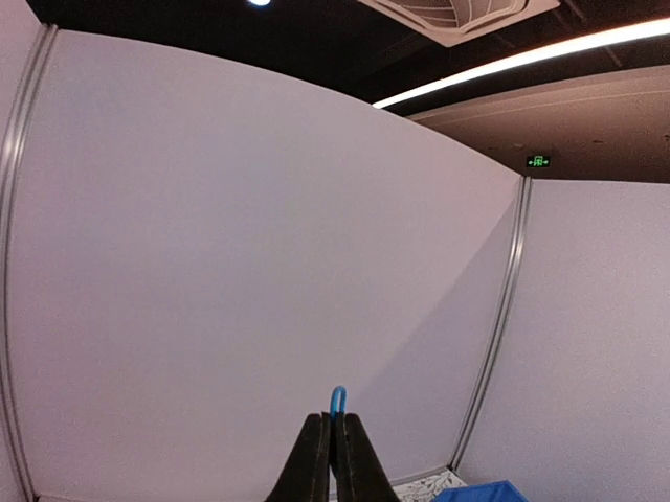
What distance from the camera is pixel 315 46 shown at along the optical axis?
10.490 feet

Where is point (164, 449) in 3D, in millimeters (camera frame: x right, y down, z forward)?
(-341, 415, 594)

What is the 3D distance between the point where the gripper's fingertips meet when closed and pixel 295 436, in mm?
734

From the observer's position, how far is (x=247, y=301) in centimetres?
64.1

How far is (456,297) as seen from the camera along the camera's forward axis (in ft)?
2.86

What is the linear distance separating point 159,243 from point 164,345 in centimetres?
18.7

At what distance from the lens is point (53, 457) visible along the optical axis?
487 mm

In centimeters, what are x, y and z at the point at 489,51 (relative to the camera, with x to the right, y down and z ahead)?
(123.5, -152.6, 233.3)

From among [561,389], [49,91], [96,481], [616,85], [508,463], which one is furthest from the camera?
[616,85]

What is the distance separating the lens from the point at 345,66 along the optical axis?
342.3cm

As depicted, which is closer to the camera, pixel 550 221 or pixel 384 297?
pixel 384 297

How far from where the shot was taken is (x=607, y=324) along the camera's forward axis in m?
0.67

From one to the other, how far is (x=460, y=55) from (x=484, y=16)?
1.06 metres

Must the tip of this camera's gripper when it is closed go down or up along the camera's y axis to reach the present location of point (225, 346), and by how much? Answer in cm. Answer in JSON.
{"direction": "down", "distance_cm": 13.6}

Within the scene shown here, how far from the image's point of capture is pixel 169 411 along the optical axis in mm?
594

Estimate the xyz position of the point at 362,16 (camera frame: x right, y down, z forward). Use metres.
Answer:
(0.262, -1.952, 2.595)

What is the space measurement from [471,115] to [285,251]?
2.91m

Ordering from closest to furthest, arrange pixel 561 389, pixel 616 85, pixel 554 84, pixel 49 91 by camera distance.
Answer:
pixel 49 91 → pixel 561 389 → pixel 616 85 → pixel 554 84

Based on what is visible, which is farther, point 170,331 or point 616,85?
point 616,85

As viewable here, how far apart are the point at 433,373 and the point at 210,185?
710 millimetres

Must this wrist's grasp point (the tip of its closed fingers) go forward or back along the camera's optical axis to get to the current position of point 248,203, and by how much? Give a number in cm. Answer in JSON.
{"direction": "forward", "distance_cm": 52.5}

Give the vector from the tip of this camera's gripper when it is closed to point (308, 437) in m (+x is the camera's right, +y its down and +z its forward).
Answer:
(-0.006, -0.005, -0.016)

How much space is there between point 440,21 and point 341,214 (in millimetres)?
1787

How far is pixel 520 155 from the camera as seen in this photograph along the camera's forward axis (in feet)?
11.20

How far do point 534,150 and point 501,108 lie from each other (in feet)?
2.84

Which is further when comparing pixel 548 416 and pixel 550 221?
pixel 550 221

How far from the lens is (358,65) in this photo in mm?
3299
